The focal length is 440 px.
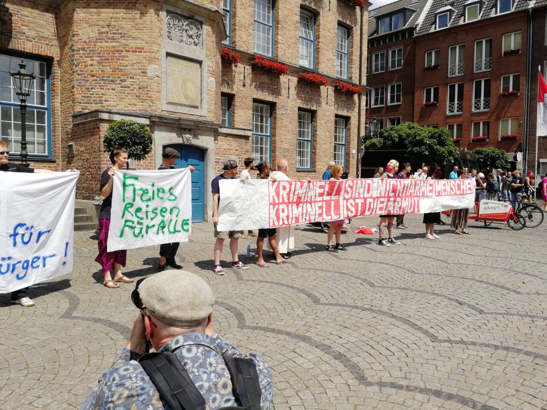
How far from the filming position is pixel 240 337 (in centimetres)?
431

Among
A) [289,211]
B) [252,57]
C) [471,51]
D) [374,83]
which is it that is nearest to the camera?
[289,211]

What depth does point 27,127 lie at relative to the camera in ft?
41.3

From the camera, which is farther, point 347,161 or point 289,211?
point 347,161

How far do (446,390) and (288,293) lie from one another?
9.41 feet

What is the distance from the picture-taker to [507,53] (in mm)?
33531

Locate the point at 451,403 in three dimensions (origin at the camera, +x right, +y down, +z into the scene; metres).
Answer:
(1.26, 1.40, 3.10)

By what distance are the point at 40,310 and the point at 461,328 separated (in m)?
4.73

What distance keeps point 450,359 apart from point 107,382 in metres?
3.21

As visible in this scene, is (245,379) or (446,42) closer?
(245,379)

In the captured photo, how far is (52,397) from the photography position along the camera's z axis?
10.4 ft

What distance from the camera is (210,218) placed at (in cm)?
1384

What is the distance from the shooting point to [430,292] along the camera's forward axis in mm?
5992

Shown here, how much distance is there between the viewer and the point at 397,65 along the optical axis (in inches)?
1594

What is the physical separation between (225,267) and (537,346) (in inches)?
189

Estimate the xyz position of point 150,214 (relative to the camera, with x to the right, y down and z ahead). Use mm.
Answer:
(-1890, 148, 6750)

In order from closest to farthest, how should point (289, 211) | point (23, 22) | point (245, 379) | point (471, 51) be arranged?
1. point (245, 379)
2. point (289, 211)
3. point (23, 22)
4. point (471, 51)

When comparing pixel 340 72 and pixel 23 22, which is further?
pixel 340 72

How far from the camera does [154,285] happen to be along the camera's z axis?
1707mm

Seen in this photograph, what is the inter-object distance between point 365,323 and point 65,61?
38.5ft

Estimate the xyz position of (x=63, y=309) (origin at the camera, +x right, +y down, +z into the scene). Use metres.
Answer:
(-2.47, 1.24, 5.17)

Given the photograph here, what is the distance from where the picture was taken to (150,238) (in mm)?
6727

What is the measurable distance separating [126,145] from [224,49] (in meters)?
6.96
